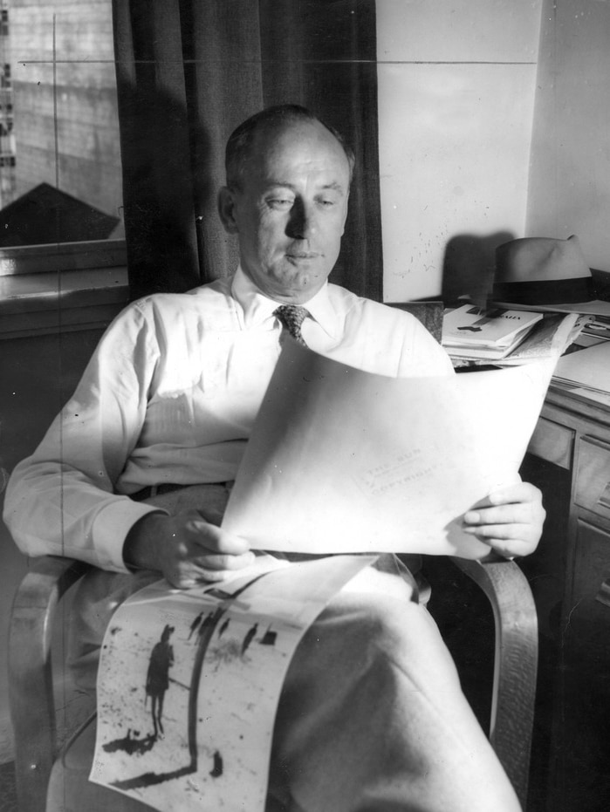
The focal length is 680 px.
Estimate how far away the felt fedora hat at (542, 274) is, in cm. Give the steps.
Edge pixels: (494, 271), (591, 271)
Actual size ≈ 17.2 cm
Size in pixels = 591 - 494 = 97 px
Distance = focal length · actual size / size in pixels = 680 · 17.2 / 97 = 120.6 cm
